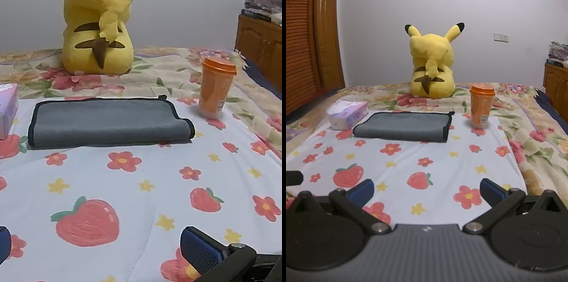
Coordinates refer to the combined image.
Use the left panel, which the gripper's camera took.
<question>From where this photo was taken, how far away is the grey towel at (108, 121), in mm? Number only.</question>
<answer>484</answer>
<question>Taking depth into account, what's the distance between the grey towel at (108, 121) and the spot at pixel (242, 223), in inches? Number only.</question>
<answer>11.5</answer>
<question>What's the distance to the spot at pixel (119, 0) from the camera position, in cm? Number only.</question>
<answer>70.2</answer>
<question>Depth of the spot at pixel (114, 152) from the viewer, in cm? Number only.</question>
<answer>43.5</answer>
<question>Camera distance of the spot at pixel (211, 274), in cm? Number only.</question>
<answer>7.5</answer>
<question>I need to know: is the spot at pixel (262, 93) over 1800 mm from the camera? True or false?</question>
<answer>False</answer>
